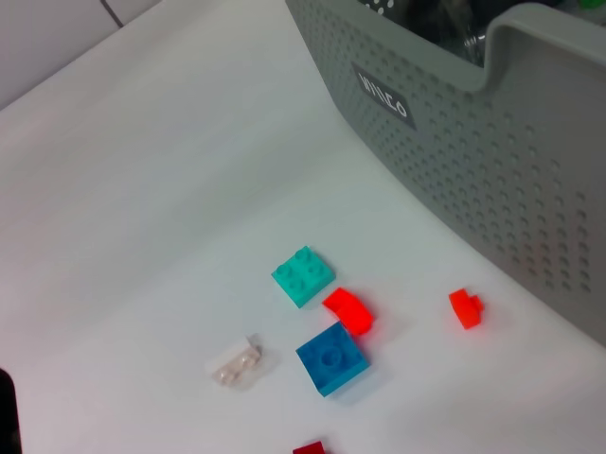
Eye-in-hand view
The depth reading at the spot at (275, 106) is 507 mm.
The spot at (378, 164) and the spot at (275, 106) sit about 135 mm from each other.
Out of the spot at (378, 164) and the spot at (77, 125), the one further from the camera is the spot at (77, 125).
